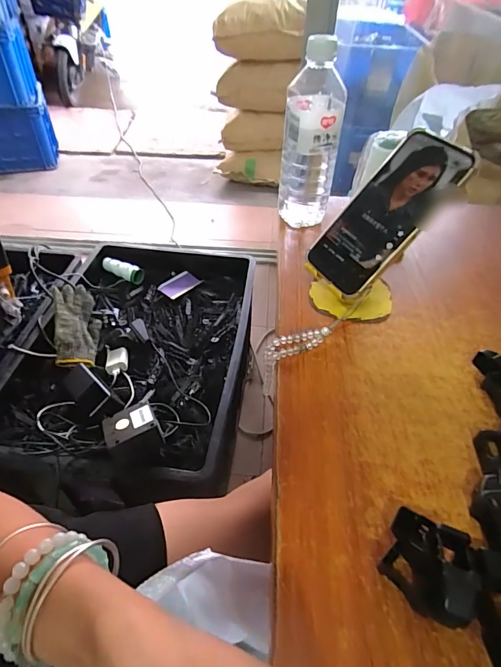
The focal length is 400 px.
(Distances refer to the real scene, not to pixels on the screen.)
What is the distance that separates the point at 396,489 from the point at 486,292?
0.301 m

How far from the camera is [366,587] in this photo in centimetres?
25.6

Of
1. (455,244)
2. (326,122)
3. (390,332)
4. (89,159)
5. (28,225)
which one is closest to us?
(390,332)

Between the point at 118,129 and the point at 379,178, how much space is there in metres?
2.567

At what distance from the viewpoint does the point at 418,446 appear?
0.327 metres

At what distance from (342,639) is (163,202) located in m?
1.868

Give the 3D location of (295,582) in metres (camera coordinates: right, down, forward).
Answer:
(0.029, 0.160, 0.257)

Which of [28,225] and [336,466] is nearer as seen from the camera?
[336,466]

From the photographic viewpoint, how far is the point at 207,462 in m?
0.623

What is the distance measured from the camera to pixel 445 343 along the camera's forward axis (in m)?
0.417

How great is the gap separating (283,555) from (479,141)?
94.8cm

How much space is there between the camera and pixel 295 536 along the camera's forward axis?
10.82 inches

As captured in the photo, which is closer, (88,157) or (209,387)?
(209,387)

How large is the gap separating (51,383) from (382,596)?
69.8 centimetres

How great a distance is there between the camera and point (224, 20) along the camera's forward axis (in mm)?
1498

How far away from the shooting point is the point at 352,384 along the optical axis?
14.63 inches

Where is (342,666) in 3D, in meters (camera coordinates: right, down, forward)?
(0.052, 0.188, 0.226)

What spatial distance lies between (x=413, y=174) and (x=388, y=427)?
0.242 m

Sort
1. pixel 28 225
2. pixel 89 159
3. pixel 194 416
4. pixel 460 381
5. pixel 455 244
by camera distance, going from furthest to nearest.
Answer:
pixel 89 159 > pixel 28 225 > pixel 194 416 > pixel 455 244 > pixel 460 381

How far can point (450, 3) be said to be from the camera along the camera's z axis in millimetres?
2134

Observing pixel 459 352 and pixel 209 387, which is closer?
pixel 459 352

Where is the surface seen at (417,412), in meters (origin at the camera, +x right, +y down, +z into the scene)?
(0.147, 0.070, 0.353)

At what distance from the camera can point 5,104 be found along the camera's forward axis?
1850 mm
